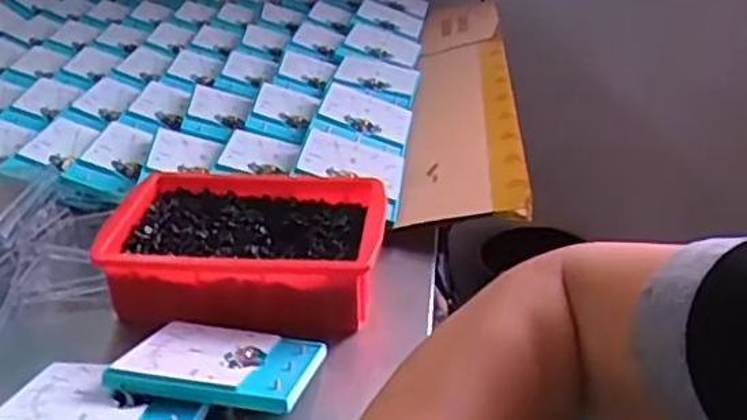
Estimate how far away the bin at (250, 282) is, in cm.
60.1
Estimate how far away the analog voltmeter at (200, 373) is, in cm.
48.7
